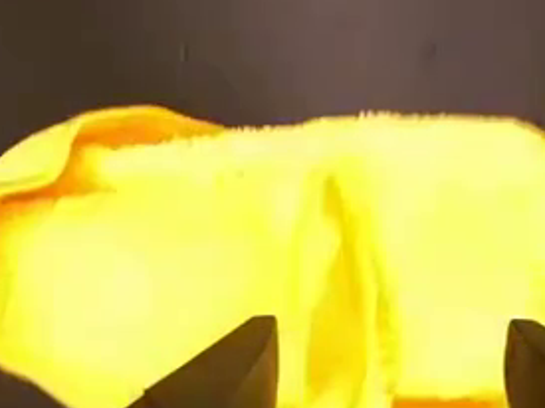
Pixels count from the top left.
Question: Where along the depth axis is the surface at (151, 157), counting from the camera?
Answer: 174 mm.

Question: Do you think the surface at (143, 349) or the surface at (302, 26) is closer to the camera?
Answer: The surface at (143, 349).

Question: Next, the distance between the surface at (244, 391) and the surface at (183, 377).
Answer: 8 mm.

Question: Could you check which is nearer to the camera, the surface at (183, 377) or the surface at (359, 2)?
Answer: The surface at (183, 377).

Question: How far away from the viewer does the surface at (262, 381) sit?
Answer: 88 mm.

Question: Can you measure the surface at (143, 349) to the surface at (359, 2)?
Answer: 120 mm.

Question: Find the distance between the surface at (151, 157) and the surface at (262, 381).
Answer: 99 mm.

